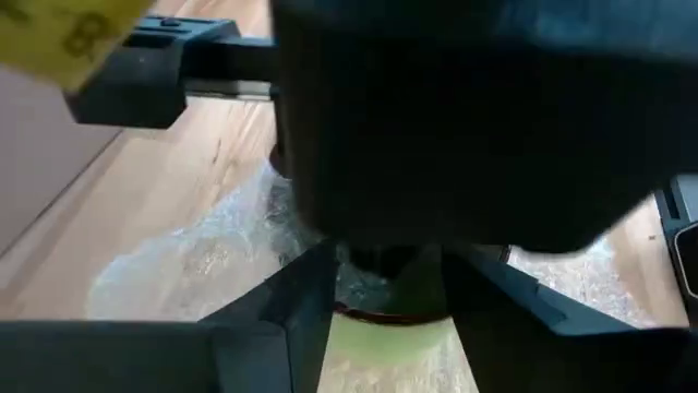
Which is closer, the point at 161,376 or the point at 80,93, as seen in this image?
the point at 161,376

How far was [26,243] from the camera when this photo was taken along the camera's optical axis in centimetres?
24.0

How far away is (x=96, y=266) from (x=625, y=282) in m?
0.351

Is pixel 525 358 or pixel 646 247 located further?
pixel 646 247

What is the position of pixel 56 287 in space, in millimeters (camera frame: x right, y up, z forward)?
(-191, -57, 225)

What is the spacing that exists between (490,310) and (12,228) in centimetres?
30.1

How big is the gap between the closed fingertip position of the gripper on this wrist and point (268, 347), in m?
0.059

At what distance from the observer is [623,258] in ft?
0.787

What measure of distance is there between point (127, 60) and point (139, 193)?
200mm

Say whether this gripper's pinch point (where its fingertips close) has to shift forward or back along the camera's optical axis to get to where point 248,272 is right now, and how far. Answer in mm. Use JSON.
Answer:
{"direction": "forward", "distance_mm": 121}

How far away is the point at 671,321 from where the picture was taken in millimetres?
218

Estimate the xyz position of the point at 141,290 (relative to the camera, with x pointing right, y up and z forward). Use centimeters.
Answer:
(-13.5, -5.8, 22.5)

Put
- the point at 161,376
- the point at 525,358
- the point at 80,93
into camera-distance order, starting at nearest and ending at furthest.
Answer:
the point at 161,376 < the point at 525,358 < the point at 80,93

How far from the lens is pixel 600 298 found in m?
0.226

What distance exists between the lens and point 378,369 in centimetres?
20.4

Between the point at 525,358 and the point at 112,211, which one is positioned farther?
the point at 112,211

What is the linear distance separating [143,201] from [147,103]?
0.193m

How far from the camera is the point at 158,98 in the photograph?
0.310 ft

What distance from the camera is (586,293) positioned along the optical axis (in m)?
0.228

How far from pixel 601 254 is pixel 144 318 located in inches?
11.93

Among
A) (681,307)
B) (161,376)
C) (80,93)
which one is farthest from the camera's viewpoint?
(681,307)

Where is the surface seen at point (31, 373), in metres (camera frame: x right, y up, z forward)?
(-0.032, -0.018, 0.035)

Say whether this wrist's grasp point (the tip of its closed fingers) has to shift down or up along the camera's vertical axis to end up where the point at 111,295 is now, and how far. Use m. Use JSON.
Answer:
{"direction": "down", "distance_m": 0.042}

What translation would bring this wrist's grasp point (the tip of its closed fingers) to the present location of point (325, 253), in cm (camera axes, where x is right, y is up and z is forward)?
(-1.7, 0.4, -1.2)

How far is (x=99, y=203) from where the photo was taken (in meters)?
0.258

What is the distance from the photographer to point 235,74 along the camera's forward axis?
0.103m
